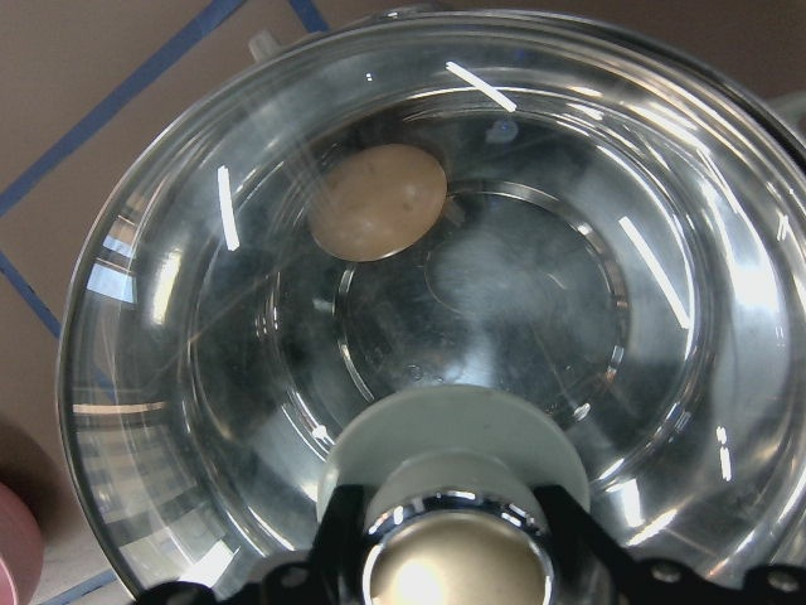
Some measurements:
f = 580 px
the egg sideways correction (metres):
left: 0.022
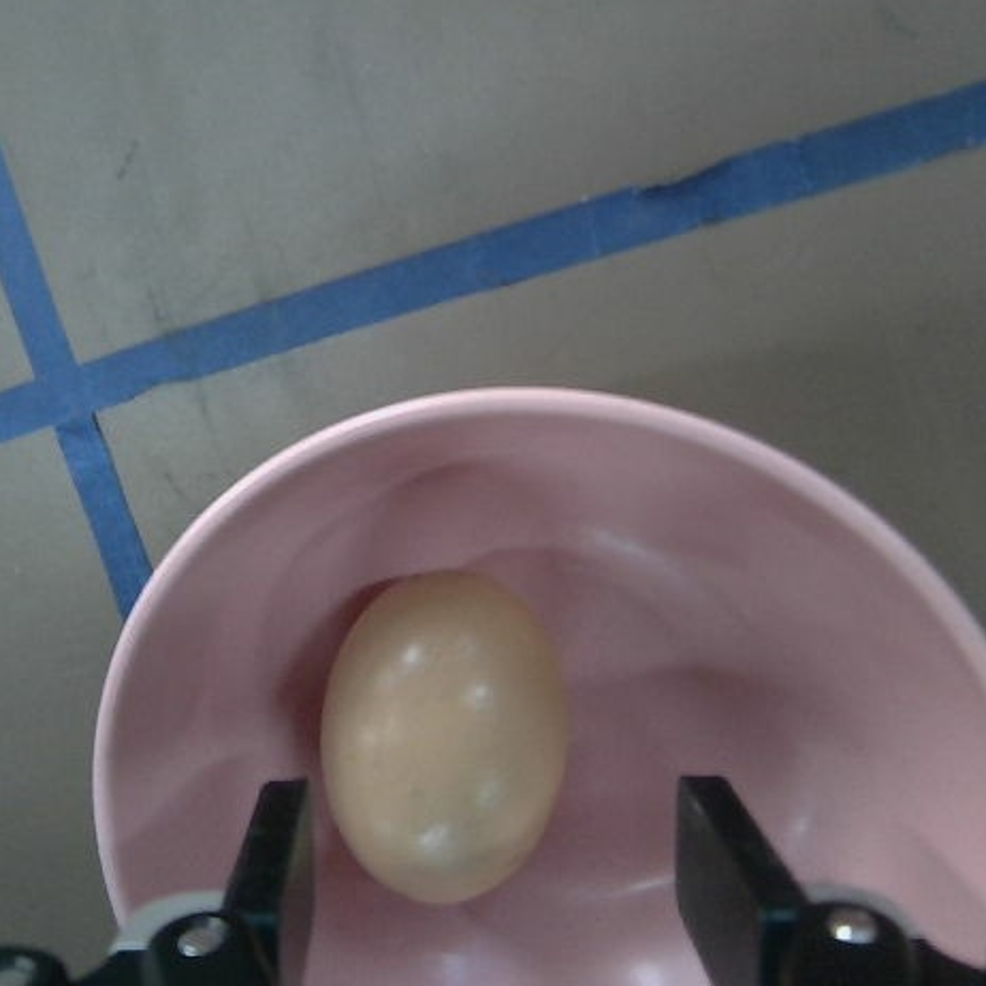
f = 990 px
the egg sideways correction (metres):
left: 0.008
